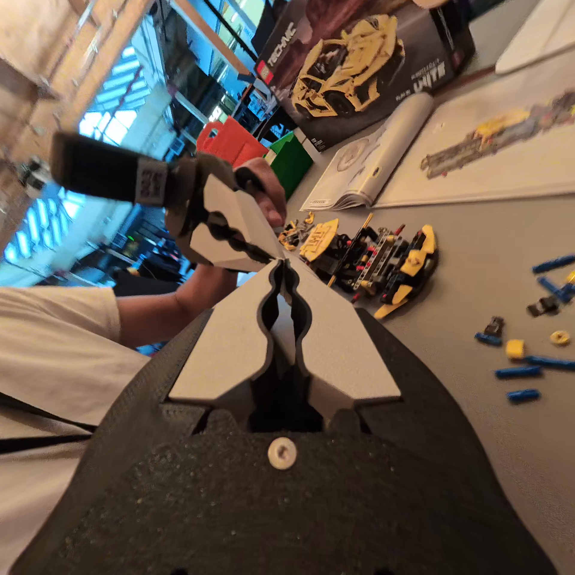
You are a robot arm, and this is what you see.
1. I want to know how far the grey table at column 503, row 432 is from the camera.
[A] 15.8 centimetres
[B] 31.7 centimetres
[A]
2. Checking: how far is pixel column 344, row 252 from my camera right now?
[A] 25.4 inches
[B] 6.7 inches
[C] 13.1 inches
[C]
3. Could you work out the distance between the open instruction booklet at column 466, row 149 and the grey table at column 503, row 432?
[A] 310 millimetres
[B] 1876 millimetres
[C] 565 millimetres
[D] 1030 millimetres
[A]
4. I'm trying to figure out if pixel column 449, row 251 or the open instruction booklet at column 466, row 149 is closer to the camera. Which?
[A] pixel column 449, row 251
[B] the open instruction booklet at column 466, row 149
[A]
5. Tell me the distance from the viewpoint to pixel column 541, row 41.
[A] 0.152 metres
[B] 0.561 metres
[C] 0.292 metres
[C]
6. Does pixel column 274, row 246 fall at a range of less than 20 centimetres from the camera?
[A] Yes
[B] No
[A]
